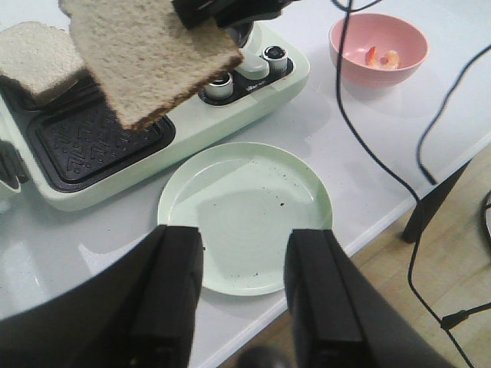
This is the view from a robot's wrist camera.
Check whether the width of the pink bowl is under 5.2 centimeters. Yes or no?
No.
